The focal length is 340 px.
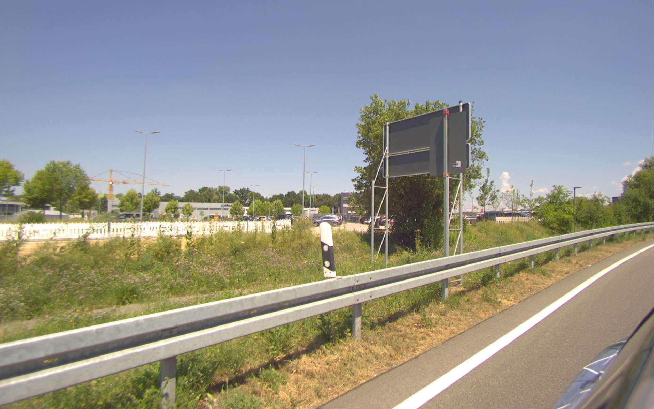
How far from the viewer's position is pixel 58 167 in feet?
197

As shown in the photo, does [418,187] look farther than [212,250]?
Yes

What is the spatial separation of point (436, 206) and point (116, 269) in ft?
49.8

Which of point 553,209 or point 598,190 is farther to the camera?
point 598,190

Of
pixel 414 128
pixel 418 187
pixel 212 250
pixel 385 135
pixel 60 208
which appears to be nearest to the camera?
pixel 414 128

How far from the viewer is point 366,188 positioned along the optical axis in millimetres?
17926

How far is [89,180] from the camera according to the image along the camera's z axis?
64.2m

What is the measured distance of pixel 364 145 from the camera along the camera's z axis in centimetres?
1772

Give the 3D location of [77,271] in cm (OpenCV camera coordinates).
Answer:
(-681, 188, 940)

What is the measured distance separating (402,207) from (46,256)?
14.5 meters

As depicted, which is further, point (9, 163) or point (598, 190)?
point (9, 163)

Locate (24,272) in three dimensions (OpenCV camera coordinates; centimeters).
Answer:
(-749, 174, 849)

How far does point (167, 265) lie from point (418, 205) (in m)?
13.2

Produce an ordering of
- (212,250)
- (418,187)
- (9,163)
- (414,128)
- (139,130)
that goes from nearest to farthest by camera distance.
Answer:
(414,128)
(212,250)
(418,187)
(139,130)
(9,163)

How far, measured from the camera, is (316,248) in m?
14.9

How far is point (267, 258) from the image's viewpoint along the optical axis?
504 inches

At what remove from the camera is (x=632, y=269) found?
813 cm

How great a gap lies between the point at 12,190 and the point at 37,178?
8501mm

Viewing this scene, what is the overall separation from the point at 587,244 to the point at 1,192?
221ft

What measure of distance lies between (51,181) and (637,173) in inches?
3779

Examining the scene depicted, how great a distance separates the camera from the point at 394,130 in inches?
324

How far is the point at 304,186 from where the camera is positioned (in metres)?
42.9

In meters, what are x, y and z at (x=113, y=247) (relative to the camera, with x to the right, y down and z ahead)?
(-6.60, 1.44, 10.66)
